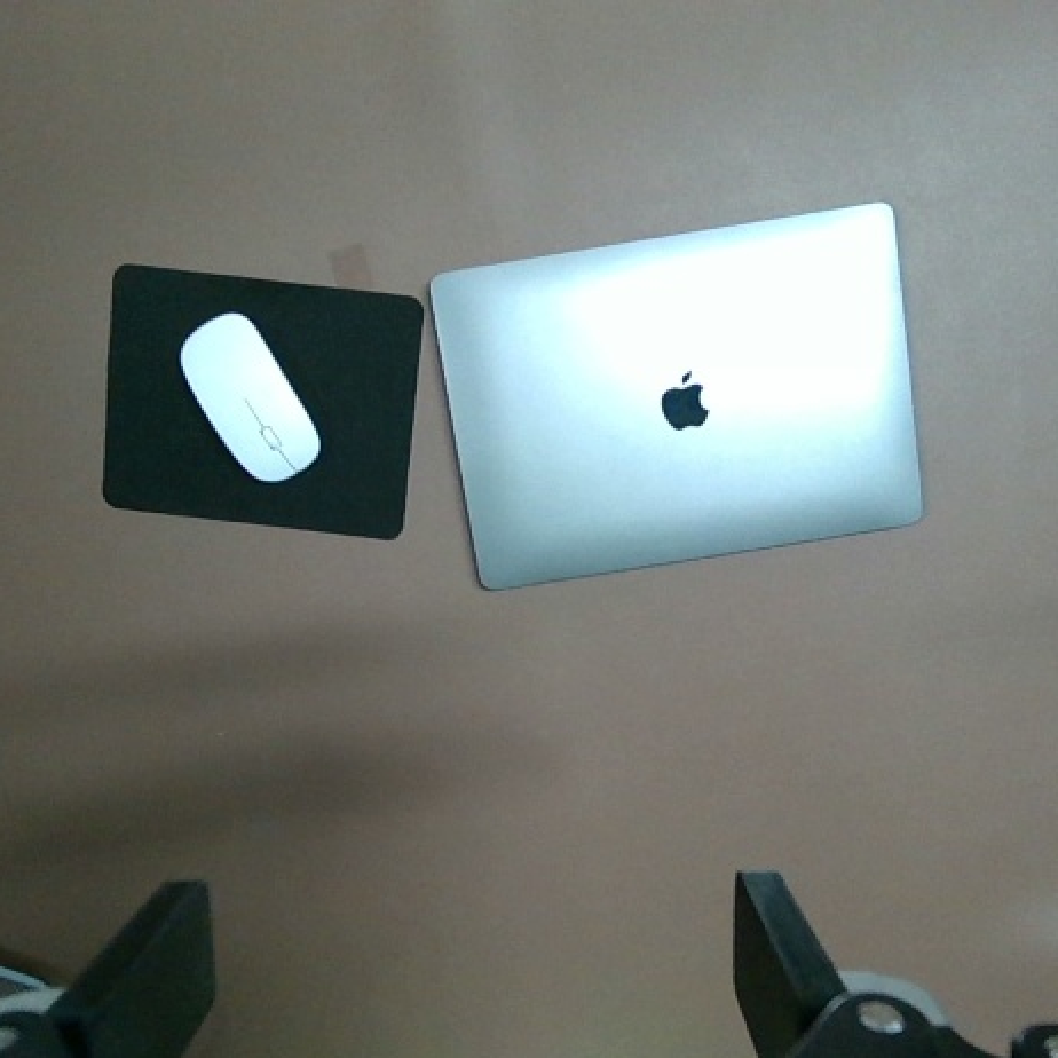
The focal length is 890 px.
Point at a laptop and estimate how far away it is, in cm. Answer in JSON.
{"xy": [692, 395], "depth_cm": 58.5}
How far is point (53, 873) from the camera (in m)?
0.642
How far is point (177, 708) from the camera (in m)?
0.623
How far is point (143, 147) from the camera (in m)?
0.568
